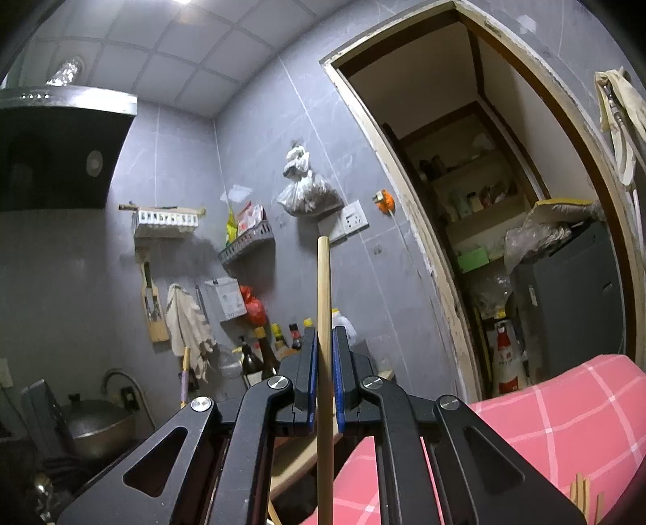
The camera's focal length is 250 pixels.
**How far off is the plain wooden chopstick at pixel column 324, row 283 from the open doorway at pixel column 485, row 202?**
2.0m

**How far does the camera sit from pixel column 380, row 295?**
0.8m

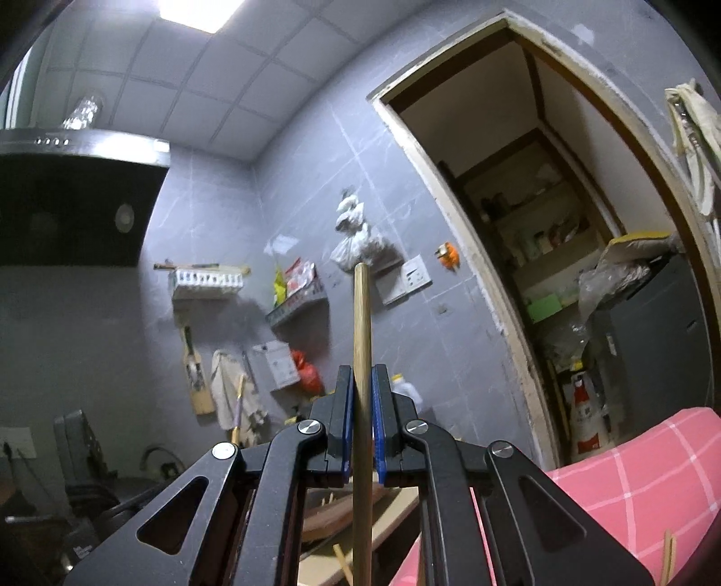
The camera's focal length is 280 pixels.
**How far off is pixel column 228, row 374 from pixel column 258, row 345?**
0.2m

**How far does the camera sit from pixel column 229, row 381?**
0.8m

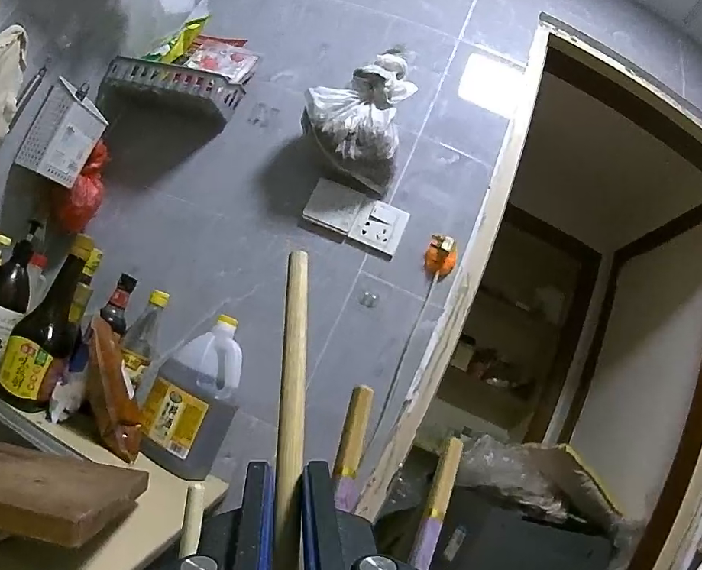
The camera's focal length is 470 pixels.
**How far off is pixel column 302, row 50 from the wooden chopstick at pixel column 292, row 377?**
0.9m

**How far does the camera sit from pixel column 302, row 50?**
0.9m

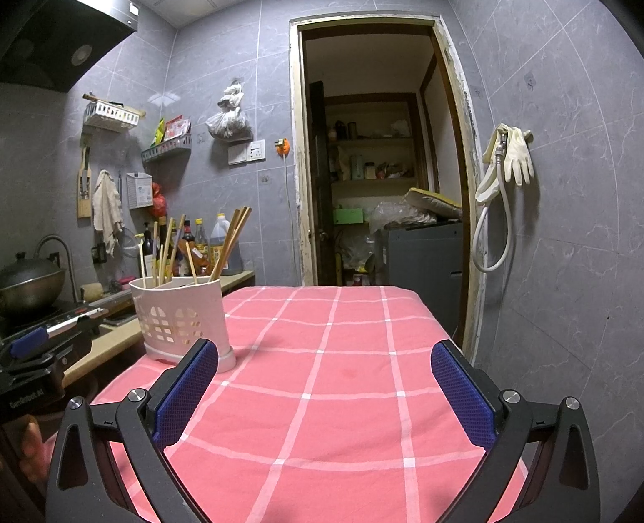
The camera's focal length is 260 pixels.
**How far off is pixel column 335, row 415 from the cloth at pixel column 332, row 363?**
0.1m

**How far does the camera sit from the cloth at pixel column 332, row 363?**
0.3m

